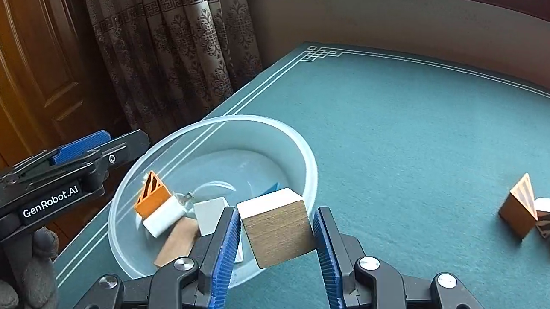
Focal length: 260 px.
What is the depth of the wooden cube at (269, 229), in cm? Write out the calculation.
Actual size: about 2.8 cm
Edge pixels: (247, 237), (308, 217)
Size in the image = sqrt((308 - 247)^2 + (237 - 217)^2) = 64 px
Depth = focal length * actual size / size in the image = 260 * 2.8 / 64 = 11.4 cm
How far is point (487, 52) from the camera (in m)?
0.37
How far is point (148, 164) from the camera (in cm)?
30.3
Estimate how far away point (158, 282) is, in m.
0.07
